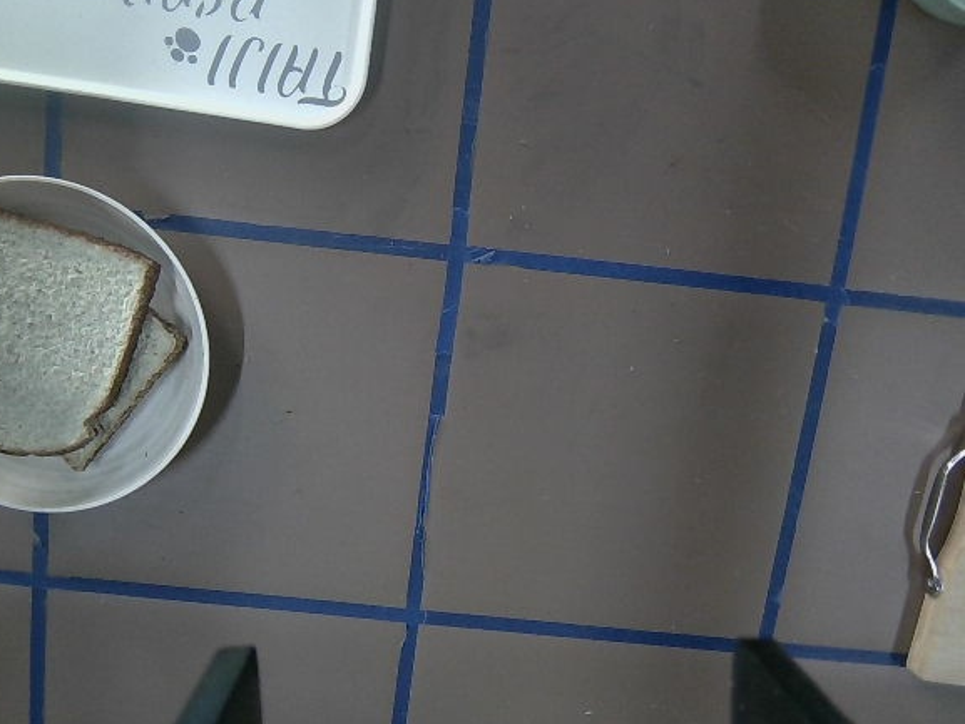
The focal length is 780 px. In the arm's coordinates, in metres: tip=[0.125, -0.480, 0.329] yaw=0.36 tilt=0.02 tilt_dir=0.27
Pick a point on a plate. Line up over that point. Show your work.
Plate: at (25, 484)
Where the gripper would land: (444, 412)
Offset right in the picture ≈ -0.259 m
Offset up in the picture ≈ -0.036 m
Picture right, in the arm's axes = (cos(yaw), sin(yaw)) = (cos(0.36), sin(0.36)) = (0.936, 0.352)
Picture up, in the arm's axes = (-sin(yaw), cos(yaw)) = (-0.352, 0.936)
Move = offset right × picture right + offset up × picture up = -0.259 × (0.936, 0.352) + (-0.036) × (-0.352, 0.936) = (-0.230, -0.125) m
New position = tip + move = (0.125, -0.480) + (-0.230, -0.125) = (-0.105, -0.605) m
Length of the move = √((-0.230)² + (-0.125)²) = 0.262 m
Already lined up (within 0.02 m)? 0.262 ≥ 0.02, so no
